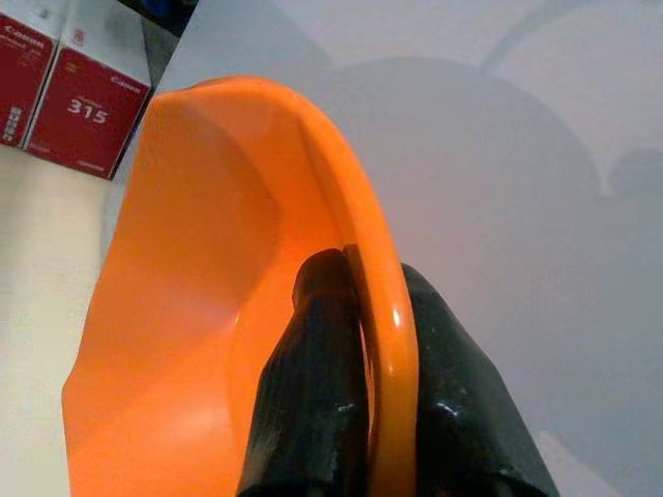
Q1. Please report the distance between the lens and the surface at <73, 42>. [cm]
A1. 47.7 centimetres.

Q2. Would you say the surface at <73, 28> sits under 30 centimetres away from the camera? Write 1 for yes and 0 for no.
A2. 0

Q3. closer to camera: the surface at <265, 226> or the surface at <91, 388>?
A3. The surface at <265, 226>.

